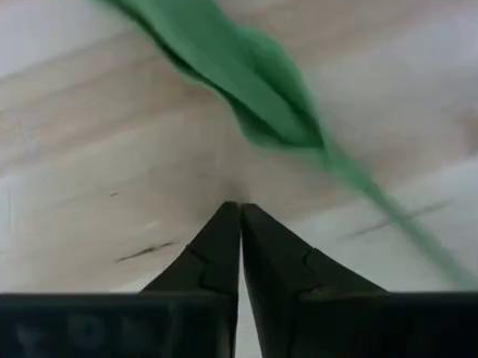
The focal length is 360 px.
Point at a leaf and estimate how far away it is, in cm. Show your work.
Pixel: (225, 66)
Opposite edges: (257, 144), (306, 88)
Span in pixels = √((306 − 257)² + (144 − 88)²) = 74 px
Real span ≈ 2.1 cm
Depth = focal length × real span ÷ span in pixels = 360 × 2.1 ÷ 74 = 10.2 cm
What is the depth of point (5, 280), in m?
0.103
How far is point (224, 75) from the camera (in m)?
0.096
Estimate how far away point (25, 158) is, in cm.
9.9
